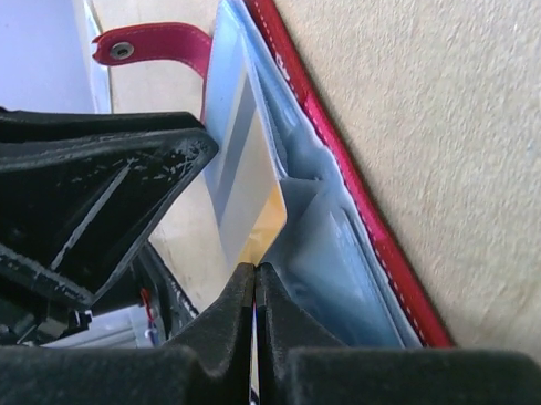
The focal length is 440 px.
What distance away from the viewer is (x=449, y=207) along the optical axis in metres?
0.09

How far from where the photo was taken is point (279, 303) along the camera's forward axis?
0.10 metres

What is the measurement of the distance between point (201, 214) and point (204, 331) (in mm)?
169

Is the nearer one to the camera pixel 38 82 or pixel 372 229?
pixel 372 229

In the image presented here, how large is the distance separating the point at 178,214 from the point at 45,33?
1.550 feet

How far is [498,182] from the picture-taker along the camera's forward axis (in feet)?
0.26

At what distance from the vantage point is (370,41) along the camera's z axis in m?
0.10

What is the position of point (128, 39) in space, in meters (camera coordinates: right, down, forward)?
(-0.056, -0.065, 0.174)

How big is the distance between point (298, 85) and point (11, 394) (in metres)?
0.10

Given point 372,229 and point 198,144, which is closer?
point 372,229

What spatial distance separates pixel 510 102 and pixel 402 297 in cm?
4.7

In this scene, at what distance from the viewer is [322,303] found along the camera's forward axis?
12.5 centimetres

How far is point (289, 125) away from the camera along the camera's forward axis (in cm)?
12.3

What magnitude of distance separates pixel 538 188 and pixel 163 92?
0.777 feet

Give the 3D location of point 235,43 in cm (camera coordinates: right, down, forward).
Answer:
(-1.1, -5.1, 14.1)

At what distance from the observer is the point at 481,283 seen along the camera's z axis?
86 mm

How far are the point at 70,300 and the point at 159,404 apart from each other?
0.502ft

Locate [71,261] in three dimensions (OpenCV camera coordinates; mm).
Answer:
(-77, 23, 165)

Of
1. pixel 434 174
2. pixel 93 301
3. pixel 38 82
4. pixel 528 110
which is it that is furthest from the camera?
pixel 38 82

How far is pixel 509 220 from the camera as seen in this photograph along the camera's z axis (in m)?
0.08

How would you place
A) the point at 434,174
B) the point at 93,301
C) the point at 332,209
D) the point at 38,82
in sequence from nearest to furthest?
the point at 434,174, the point at 332,209, the point at 93,301, the point at 38,82

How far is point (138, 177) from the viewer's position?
0.554 ft
